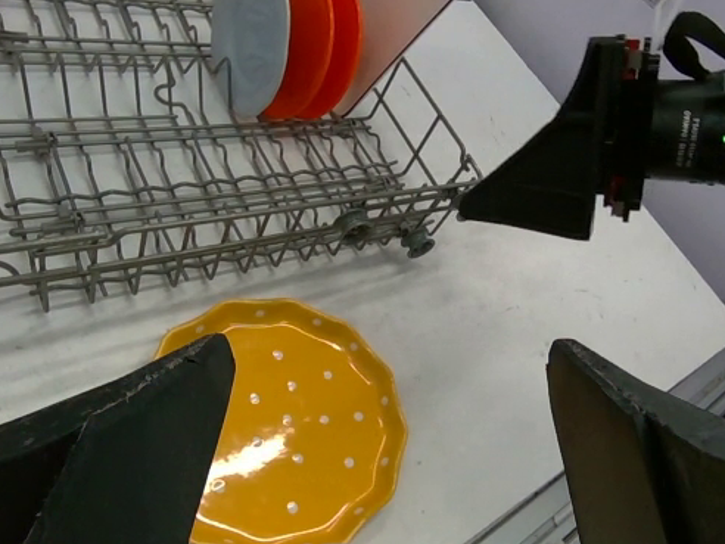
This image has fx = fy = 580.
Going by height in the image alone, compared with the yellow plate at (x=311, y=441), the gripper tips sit higher.
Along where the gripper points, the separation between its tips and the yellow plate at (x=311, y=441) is 98 mm.
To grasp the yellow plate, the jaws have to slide left.
